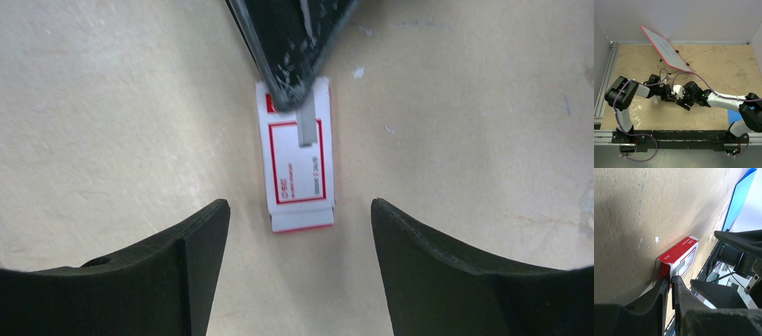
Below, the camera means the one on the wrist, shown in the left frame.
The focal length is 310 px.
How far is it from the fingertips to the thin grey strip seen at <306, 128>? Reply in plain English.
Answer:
The gap between the jaw tips and the thin grey strip seen at <306, 128> is about 1.5 in.
